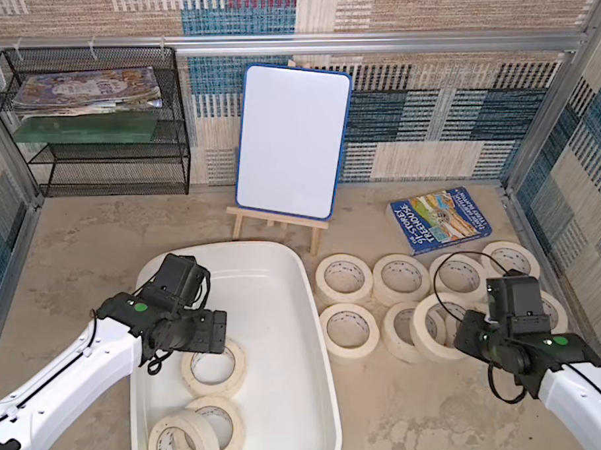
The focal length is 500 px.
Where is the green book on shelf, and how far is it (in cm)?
(51, 129), 100.8 cm
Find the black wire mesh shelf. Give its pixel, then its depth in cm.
(94, 121), 106.2 cm
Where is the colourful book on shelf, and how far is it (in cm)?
(113, 88), 87.6 cm
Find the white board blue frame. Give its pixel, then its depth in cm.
(292, 123), 99.6 cm
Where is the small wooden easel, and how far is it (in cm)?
(316, 226), 106.7 cm
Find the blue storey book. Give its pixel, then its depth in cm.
(431, 222), 113.3 cm
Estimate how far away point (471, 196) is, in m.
1.191
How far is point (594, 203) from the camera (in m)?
0.989
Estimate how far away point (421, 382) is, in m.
0.922
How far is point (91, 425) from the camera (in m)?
0.879
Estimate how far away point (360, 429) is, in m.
0.866
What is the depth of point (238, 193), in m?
1.073
